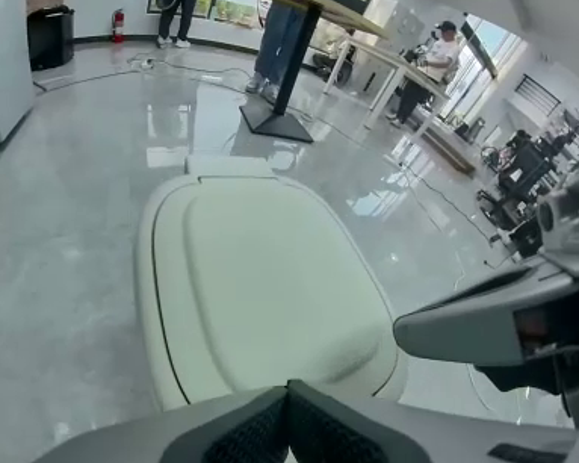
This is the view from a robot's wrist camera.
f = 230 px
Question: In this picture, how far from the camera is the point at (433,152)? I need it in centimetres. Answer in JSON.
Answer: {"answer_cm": 309.8}

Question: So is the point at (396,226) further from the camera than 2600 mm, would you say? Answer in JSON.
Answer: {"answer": false}

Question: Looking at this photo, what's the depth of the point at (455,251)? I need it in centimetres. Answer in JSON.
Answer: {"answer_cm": 124.2}

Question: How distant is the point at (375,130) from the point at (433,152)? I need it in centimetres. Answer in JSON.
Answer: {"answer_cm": 146.0}

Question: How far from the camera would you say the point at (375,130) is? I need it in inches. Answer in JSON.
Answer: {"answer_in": 90.9}

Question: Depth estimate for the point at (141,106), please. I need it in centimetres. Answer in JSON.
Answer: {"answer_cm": 108.7}

